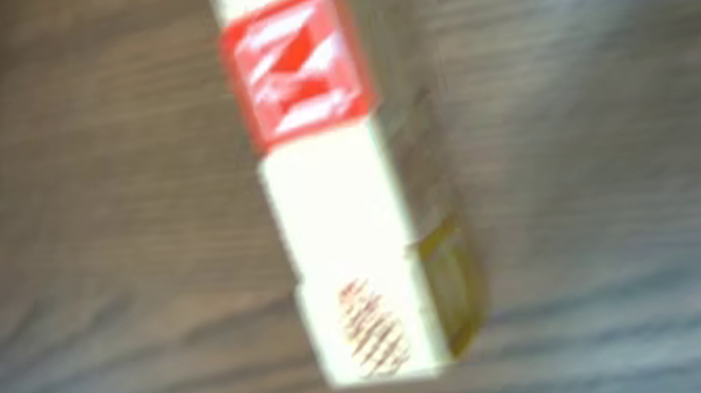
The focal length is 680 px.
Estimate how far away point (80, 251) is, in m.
0.239
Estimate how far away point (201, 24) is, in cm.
19.1
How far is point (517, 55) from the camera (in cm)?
15.6
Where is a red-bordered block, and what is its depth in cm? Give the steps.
Pixel: (300, 78)
Edges: (274, 4), (319, 130)
Apparent size = sqrt((319 - 274)**2 + (130 - 4)**2) = 134 px
Actual size ~ 2.9 cm
Distance = focal length * actual size / apparent size = 680 * 2.9 / 134 = 14.7 cm
